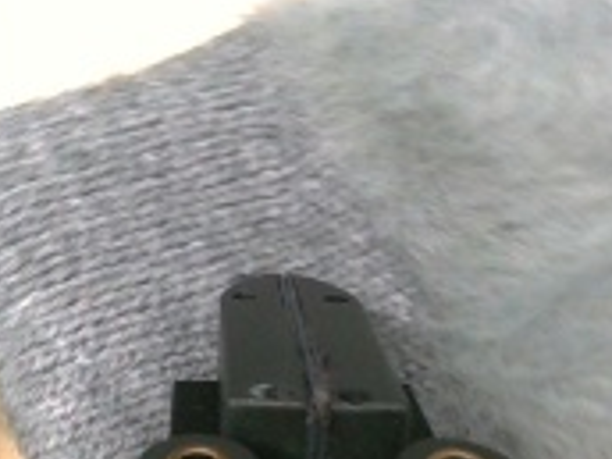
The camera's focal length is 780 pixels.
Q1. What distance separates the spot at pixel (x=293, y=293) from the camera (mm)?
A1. ~102 mm

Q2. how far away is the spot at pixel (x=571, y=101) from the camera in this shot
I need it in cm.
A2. ~13.9 cm

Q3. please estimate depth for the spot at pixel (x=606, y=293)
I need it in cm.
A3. ~11.8 cm

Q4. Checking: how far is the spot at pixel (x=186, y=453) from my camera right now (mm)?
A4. ~71 mm

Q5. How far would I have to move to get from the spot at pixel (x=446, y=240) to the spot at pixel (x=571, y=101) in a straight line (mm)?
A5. ~37 mm

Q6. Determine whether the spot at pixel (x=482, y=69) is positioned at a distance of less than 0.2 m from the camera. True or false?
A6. true

